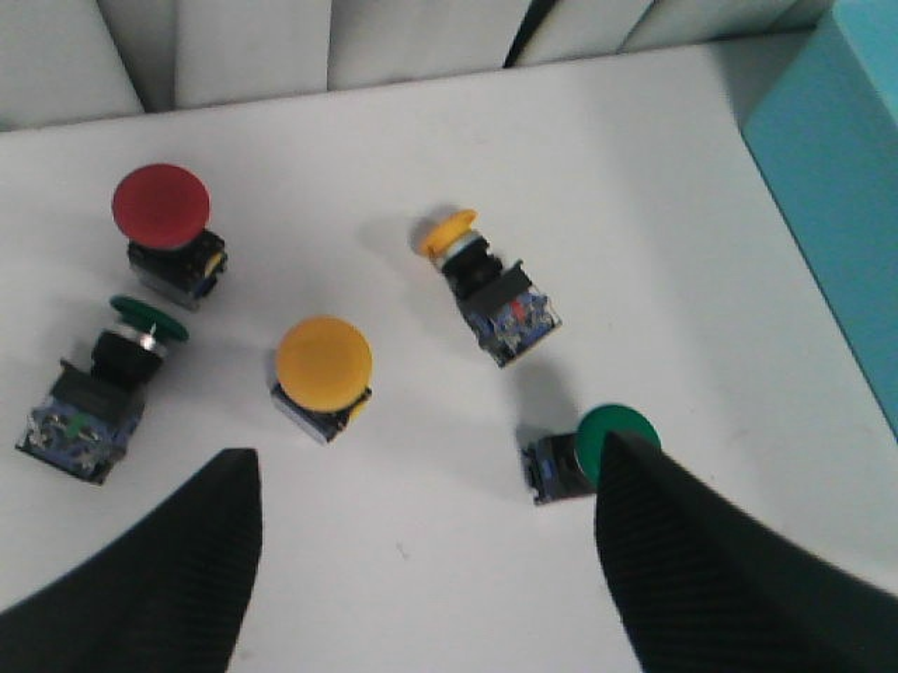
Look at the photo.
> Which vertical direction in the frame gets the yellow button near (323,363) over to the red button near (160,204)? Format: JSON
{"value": "up"}
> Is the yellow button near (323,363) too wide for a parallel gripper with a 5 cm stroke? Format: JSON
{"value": false}
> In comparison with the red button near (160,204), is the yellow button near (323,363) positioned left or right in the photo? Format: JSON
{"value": "right"}
